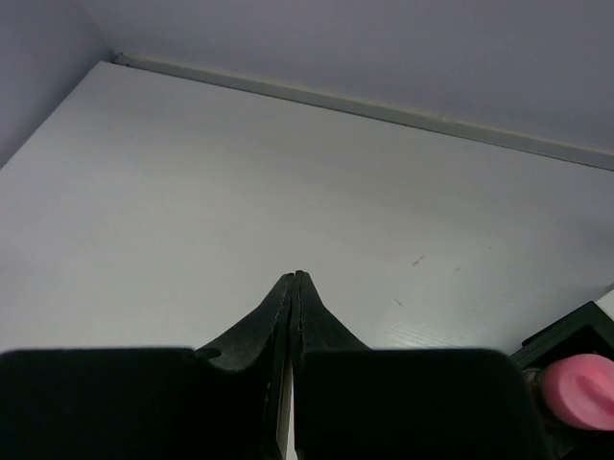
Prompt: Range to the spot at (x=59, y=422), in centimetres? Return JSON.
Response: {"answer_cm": 3.0}

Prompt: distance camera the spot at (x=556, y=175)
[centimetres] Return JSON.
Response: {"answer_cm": 44.7}

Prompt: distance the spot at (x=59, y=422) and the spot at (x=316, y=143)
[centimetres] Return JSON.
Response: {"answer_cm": 51.1}

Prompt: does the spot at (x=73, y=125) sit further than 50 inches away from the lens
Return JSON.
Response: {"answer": false}

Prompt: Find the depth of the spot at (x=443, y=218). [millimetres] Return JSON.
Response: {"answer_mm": 441}

